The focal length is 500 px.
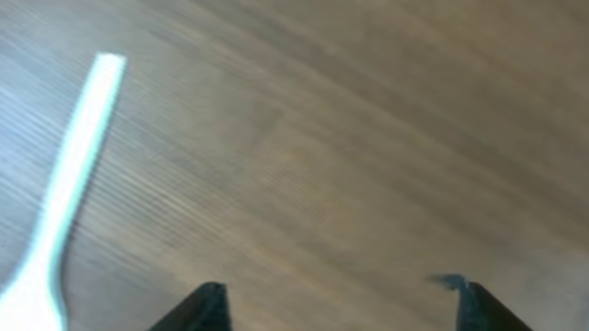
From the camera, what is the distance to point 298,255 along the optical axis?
0.246m

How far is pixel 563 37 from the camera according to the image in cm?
31.6

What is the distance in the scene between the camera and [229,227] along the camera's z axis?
0.243 m

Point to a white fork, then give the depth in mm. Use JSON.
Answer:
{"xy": [55, 238], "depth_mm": 227}

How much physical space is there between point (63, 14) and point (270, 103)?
109 millimetres

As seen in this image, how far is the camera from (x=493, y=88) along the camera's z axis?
0.293 metres

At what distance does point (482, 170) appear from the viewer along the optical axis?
27.8cm

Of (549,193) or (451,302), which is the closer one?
(451,302)

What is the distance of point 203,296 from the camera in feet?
0.290

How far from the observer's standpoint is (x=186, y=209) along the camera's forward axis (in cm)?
24.0

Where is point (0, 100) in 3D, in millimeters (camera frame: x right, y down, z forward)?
(-131, -30, 236)

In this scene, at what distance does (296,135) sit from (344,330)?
9.8cm

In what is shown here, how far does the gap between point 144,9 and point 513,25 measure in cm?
22.7

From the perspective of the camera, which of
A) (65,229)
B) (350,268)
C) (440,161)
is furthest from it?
(440,161)

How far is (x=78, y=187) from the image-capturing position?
233 mm

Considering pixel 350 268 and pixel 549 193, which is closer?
pixel 350 268

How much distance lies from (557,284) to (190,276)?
19.7 centimetres

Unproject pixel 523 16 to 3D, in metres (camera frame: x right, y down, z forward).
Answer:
(0.154, -0.100, 0.314)
